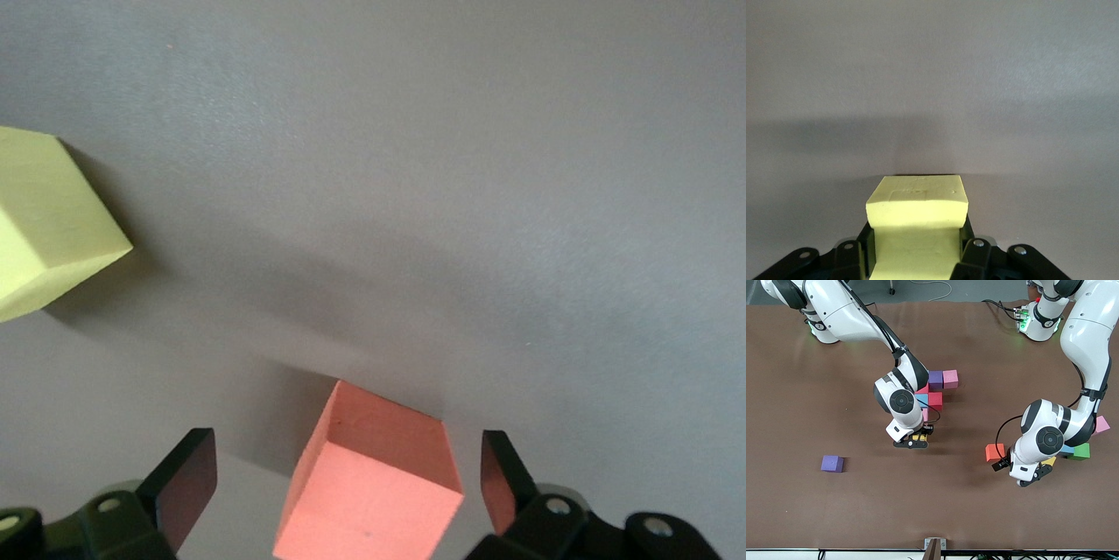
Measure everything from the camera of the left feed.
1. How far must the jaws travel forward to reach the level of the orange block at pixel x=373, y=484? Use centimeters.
1.6 centimeters
